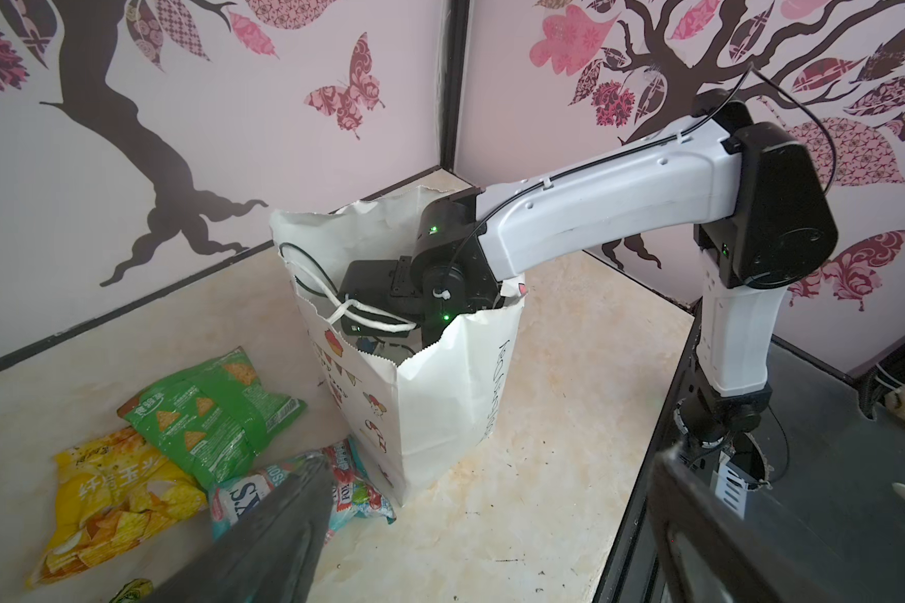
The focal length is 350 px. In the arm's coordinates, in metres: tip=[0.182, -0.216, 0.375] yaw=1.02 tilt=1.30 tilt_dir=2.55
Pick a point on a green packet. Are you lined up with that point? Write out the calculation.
Green packet: at (207, 413)
Spot straight below the gripper: below the image
Offset right in the image ≈ -0.272 m
Offset up in the image ≈ 0.160 m
Image right, in the arm's axes = (cos(yaw), sin(yaw)) = (cos(1.02), sin(1.02)) = (0.523, 0.852)
Image up, in the arm's axes = (-sin(yaw), cos(yaw)) = (-0.852, 0.523)
Move = offset right * image right + offset up * image up = -0.272 * (0.523, 0.852) + 0.160 * (-0.852, 0.523) = (-0.279, -0.148) m
Goal = tip + move = (0.182, -0.216) + (-0.279, -0.148) = (-0.097, -0.364) m
Length of the move = sqrt((-0.279)^2 + (-0.148)^2) = 0.316 m
Lined up (within 0.02 m)? 0.316 >= 0.02, so no
